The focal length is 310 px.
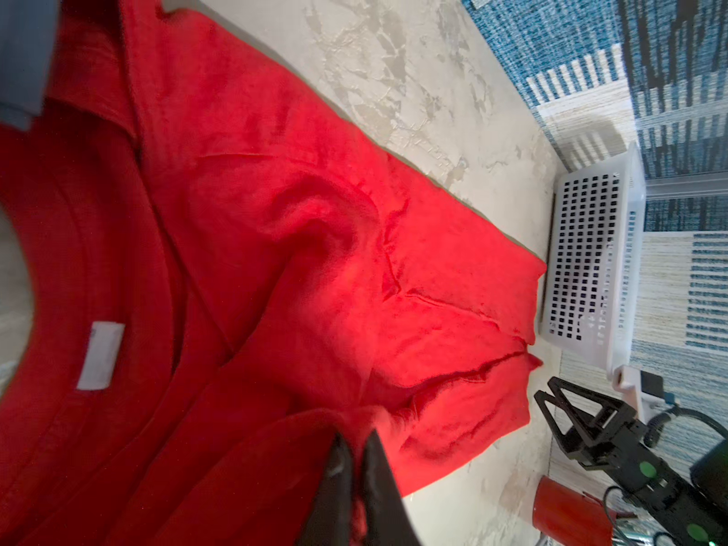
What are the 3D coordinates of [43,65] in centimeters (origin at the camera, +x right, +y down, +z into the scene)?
(-9.2, -5.6, 8.3)

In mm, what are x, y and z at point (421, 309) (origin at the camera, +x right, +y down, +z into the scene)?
(53, 31, 290)

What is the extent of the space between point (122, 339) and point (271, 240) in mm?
79

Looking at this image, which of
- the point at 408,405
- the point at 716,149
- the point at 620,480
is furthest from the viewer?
the point at 716,149

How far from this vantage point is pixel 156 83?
0.384ft

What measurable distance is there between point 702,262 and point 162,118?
87.7 cm

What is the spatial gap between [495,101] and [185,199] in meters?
0.378

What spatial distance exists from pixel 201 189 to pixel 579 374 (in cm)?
83.4

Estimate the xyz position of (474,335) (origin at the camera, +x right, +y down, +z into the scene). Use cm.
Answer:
(13.2, 6.9, 37.1)

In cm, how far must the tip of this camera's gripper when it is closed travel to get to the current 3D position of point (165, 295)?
10.2

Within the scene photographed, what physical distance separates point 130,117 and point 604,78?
0.555m

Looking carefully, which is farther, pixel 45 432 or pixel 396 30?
pixel 396 30

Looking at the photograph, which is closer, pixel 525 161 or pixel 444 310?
pixel 444 310

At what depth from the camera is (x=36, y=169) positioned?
10.5 cm

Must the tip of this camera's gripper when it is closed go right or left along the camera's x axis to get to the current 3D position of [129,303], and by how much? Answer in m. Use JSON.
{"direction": "left", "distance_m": 0.097}

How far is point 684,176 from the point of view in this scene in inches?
24.16

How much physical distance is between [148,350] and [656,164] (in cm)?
83.7

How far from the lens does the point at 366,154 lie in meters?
0.204

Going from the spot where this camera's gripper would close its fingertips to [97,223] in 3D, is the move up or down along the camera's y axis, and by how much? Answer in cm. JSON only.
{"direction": "up", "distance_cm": 6.7}

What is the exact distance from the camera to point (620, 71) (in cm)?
40.6

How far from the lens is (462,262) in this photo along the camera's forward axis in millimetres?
330

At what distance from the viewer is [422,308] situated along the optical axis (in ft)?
0.953

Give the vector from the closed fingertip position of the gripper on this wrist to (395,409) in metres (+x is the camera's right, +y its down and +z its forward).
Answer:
(0.030, 0.065, 0.180)

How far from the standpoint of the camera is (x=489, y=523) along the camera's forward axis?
456 mm

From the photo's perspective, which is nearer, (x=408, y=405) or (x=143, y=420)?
(x=143, y=420)

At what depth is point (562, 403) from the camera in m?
0.423

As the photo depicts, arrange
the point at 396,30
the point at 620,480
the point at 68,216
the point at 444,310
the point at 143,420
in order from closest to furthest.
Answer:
the point at 68,216, the point at 143,420, the point at 396,30, the point at 444,310, the point at 620,480
